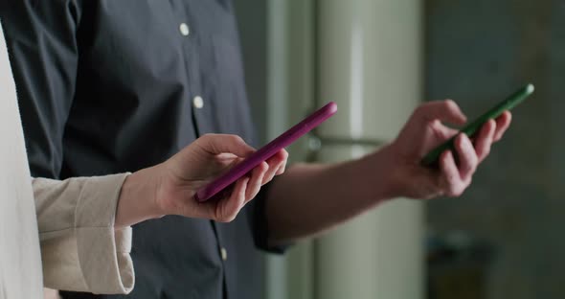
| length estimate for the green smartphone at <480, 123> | 0.5 feet |
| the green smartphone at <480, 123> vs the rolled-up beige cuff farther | The green smartphone |
